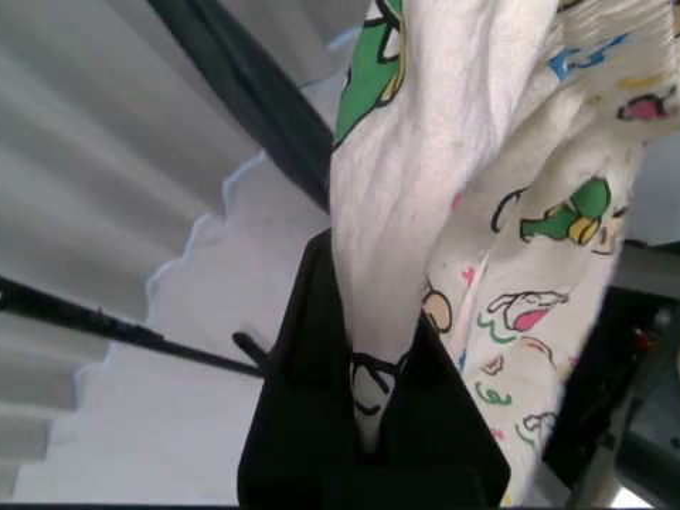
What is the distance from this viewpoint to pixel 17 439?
1274 mm

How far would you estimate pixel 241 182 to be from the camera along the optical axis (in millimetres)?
1476

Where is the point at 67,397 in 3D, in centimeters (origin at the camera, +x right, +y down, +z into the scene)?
(-84.7, 44.3, 135.3)

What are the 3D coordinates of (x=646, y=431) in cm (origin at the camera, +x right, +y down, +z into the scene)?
(18.7, 10.8, 29.4)

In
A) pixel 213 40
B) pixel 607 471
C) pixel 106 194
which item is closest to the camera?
pixel 607 471

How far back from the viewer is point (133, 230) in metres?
1.30

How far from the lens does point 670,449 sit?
28.8 cm

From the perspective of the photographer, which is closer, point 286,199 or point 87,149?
point 87,149

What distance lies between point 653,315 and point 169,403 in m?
1.14

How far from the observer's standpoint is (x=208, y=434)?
1.17 metres

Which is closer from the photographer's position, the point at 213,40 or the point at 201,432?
the point at 213,40

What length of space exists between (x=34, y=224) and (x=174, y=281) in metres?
0.45

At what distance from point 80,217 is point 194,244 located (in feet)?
1.21

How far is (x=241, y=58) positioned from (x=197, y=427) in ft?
3.18

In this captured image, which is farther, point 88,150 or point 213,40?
point 88,150

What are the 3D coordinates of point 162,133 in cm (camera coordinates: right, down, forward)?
(-48.0, -32.7, 120.5)

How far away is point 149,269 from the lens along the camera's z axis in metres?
1.43

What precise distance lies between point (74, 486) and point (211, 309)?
25.36 inches

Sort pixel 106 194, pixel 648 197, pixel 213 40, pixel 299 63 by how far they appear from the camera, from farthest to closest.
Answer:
1. pixel 299 63
2. pixel 106 194
3. pixel 648 197
4. pixel 213 40

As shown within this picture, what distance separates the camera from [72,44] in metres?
0.94

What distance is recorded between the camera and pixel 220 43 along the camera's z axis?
0.56 m

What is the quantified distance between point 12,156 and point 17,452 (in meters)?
0.89

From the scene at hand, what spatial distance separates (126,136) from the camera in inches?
44.56
